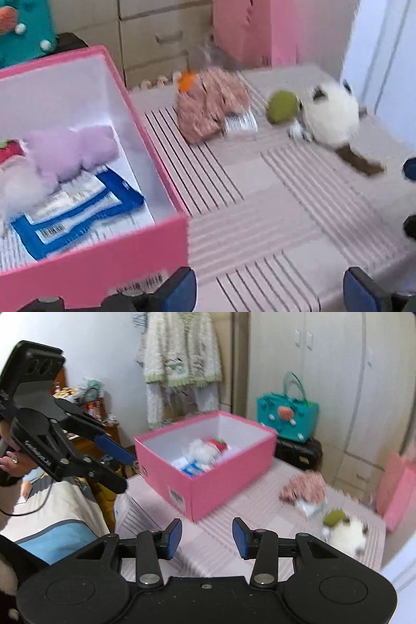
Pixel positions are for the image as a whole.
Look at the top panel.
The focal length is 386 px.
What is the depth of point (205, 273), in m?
0.347
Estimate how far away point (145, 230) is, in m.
0.238
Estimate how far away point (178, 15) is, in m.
1.206
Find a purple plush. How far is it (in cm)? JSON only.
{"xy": [69, 150], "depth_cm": 39.6}
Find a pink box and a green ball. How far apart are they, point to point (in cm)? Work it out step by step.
Pink box: at (64, 274), depth ≈ 22.3 cm
Green ball: at (283, 106), depth ≈ 51.2 cm
Offset across the image ≈ 22.7 cm
Depth offset = 51.2 - 22.3 = 28.9 cm
Total distance = √(offset across the image² + depth offset²) = √(22.7² + 28.9²) = 36.7 cm
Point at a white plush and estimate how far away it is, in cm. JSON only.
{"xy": [332, 113], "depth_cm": 46.8}
